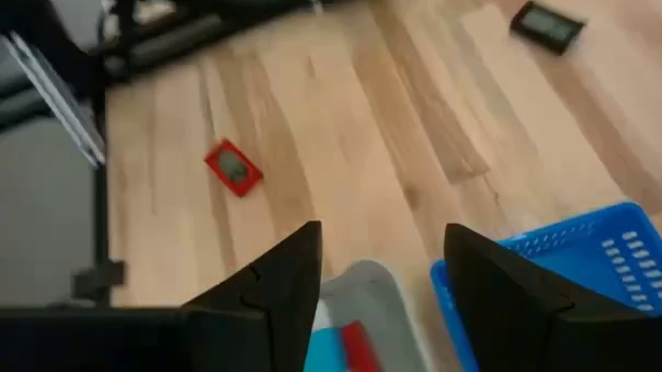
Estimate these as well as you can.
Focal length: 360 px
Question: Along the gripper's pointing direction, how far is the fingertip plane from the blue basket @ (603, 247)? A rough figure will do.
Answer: It's 152 millimeters.

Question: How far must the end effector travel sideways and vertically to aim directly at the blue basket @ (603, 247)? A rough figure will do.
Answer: Adjust 194 millimeters right and 98 millimeters down.

